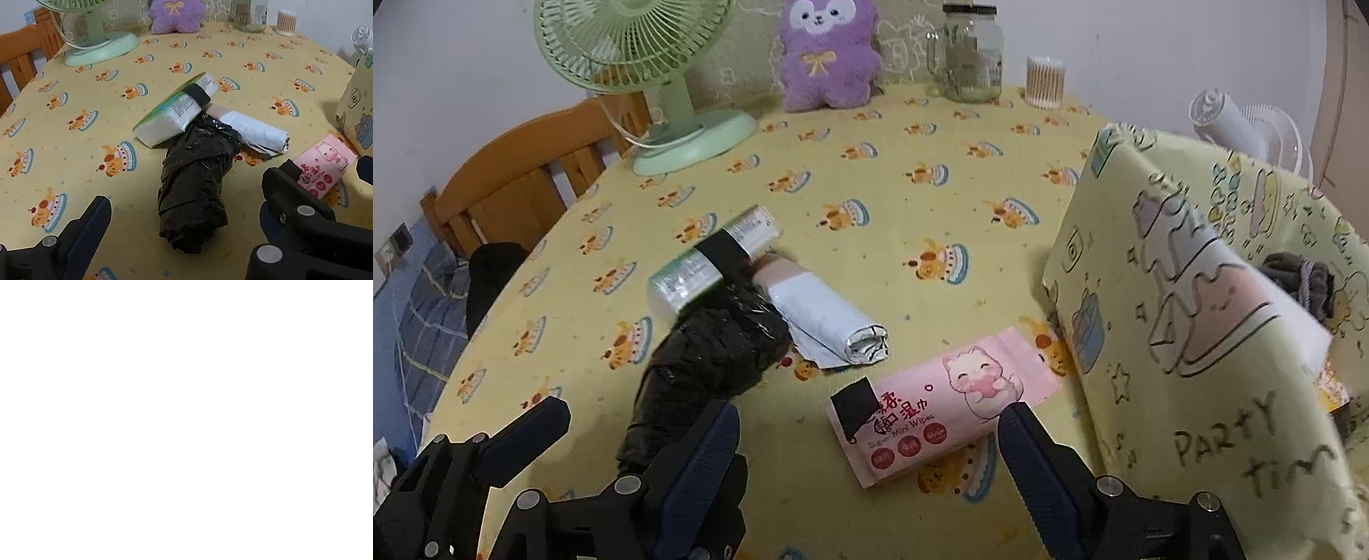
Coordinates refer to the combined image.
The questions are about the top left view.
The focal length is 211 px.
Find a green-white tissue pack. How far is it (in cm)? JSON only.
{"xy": [177, 114], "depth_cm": 15.3}
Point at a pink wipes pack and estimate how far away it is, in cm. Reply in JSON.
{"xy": [324, 169], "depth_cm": 14.7}
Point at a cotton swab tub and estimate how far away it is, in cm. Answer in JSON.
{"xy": [285, 22], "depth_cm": 46.1}
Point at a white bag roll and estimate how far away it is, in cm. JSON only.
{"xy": [256, 131], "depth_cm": 17.1}
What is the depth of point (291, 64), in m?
0.32
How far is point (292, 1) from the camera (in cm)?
51.5
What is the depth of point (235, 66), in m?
0.31
